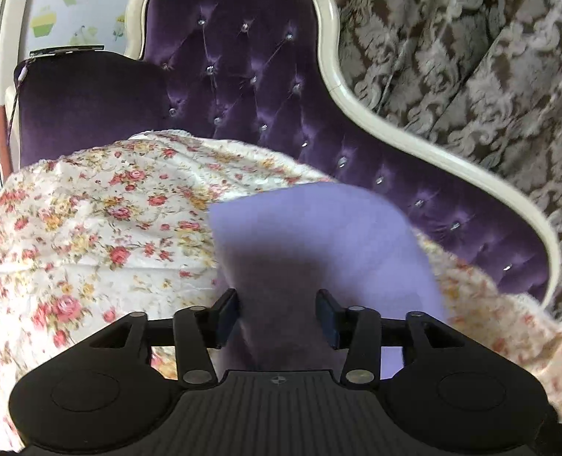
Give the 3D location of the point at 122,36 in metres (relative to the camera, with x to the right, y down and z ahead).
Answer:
(-0.406, -0.499, 0.489)

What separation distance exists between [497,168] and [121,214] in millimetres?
726

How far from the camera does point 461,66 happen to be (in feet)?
1.289

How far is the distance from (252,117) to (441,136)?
0.417 m

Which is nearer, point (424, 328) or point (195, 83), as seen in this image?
point (424, 328)

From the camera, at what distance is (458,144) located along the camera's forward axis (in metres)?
0.476

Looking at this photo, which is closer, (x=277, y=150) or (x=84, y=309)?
(x=84, y=309)

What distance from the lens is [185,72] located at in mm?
497

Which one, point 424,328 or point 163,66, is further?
point 163,66

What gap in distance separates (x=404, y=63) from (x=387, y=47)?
4.8 centimetres

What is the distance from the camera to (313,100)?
1.772 feet

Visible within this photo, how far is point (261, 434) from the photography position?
42 millimetres

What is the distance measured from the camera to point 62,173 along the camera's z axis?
0.985ft

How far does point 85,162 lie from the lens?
330mm

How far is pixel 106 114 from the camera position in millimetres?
398

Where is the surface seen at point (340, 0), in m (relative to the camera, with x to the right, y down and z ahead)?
(0.140, -0.530, 0.462)

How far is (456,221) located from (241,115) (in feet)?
1.692

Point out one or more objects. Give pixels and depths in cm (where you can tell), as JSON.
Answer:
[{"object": "garment", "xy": [318, 238]}, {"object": "purple tufted sofa", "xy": [244, 72], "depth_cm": 51.9}, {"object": "patterned grey curtain", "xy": [466, 61], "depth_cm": 37.9}, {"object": "floral sheet", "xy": [96, 227], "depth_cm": 24.2}]
